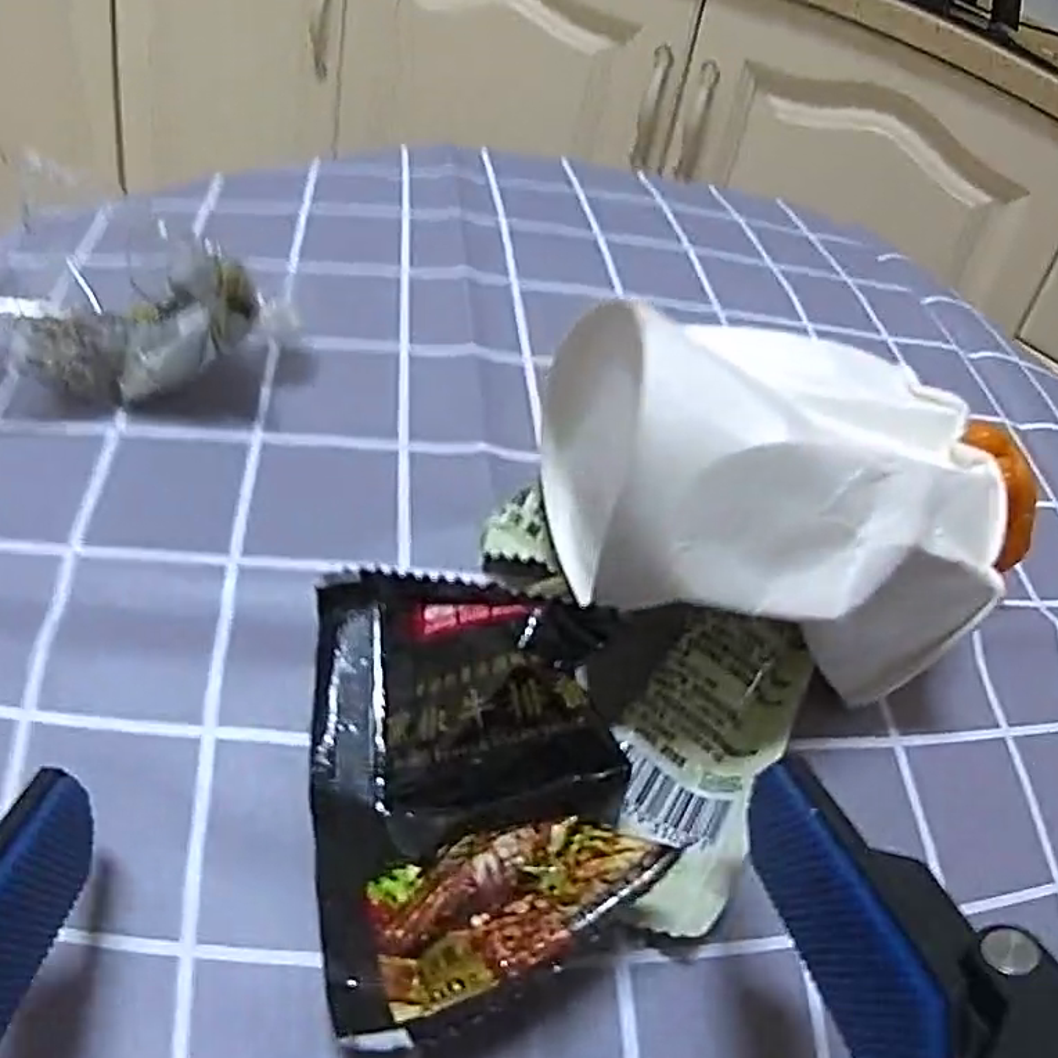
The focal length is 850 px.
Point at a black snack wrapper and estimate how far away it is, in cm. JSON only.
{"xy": [467, 777], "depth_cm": 12.0}
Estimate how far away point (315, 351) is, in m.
0.218
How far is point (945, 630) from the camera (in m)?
0.139
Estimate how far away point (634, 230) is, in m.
0.286
